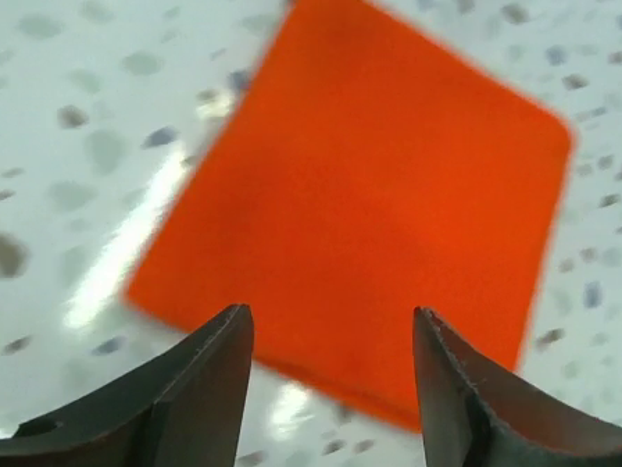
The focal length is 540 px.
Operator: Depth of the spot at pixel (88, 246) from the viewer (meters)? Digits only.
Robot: 0.273
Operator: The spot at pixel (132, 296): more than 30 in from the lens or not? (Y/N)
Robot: N.
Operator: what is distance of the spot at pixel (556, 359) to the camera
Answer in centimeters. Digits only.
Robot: 35.1
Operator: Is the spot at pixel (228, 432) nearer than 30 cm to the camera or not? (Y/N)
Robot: Y.
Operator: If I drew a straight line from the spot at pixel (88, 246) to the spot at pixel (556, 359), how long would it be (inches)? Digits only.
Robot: 11.6
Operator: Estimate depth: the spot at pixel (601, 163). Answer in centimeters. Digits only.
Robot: 40.0
